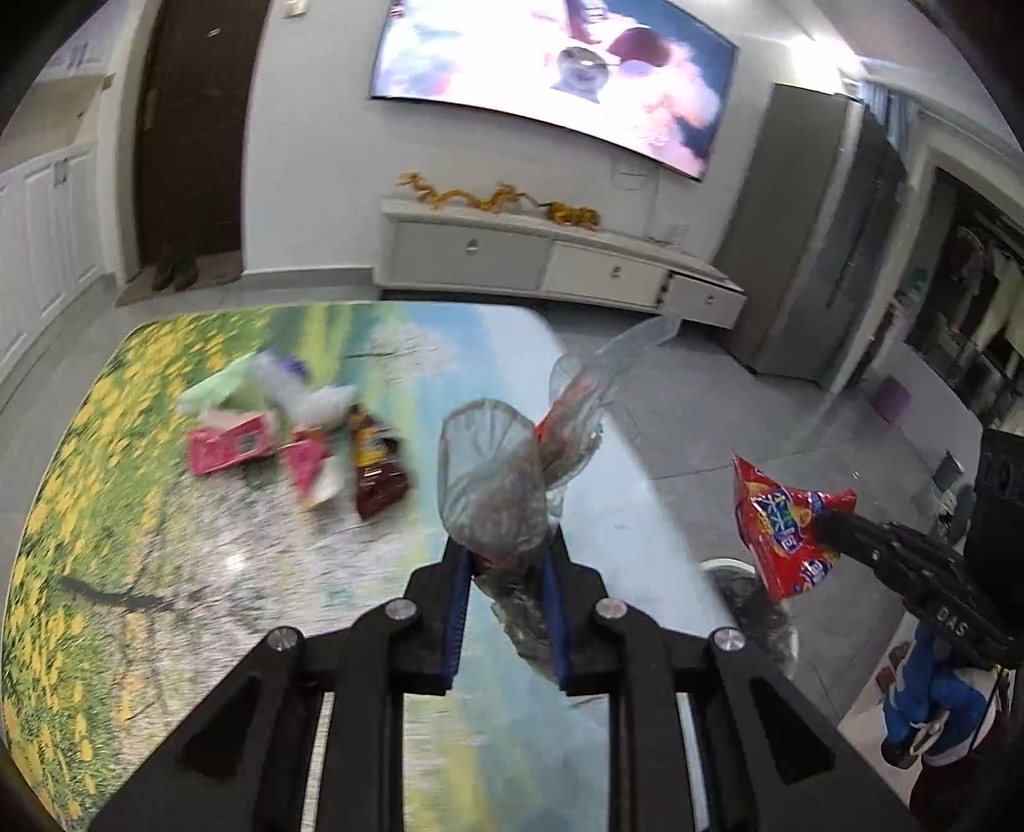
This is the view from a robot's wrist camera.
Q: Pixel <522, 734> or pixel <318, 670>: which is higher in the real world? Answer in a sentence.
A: It's pixel <318, 670>.
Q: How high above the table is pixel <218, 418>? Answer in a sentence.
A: Its height is 3.0 cm.
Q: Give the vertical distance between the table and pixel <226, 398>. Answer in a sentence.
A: Its height is 3.1 cm.
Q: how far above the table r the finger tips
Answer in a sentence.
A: I'd estimate 11.3 cm.
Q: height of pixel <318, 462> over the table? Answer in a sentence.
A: Its height is 2.8 cm.
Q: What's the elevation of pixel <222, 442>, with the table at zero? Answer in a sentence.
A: Its height is 1.9 cm.
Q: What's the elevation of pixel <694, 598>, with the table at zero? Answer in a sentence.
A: Its height is 0.0 cm.
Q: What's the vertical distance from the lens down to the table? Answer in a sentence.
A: The camera is at 22.3 cm.
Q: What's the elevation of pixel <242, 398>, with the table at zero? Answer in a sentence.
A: It's 3.0 cm up.
